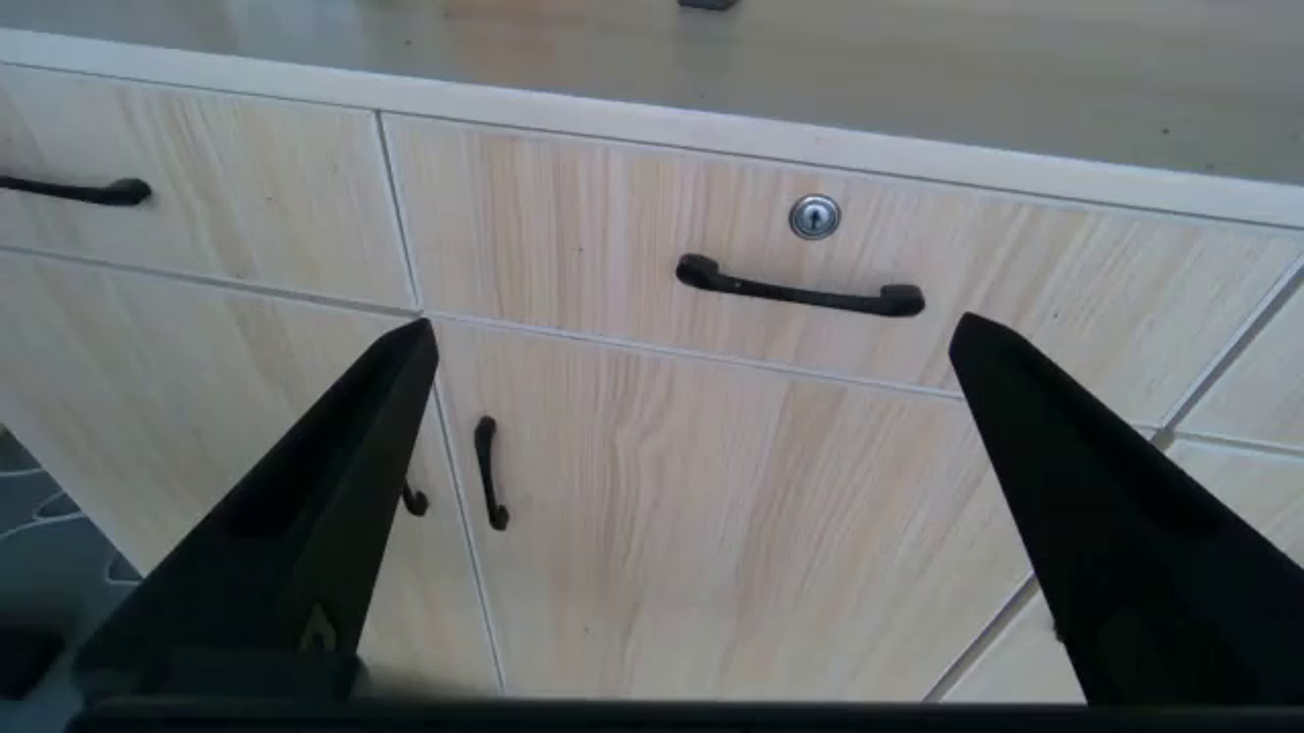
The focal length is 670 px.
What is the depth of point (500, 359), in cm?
39.8
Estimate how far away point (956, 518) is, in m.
0.445
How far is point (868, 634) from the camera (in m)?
0.560
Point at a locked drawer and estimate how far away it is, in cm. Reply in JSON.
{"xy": [818, 216], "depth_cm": 30.9}
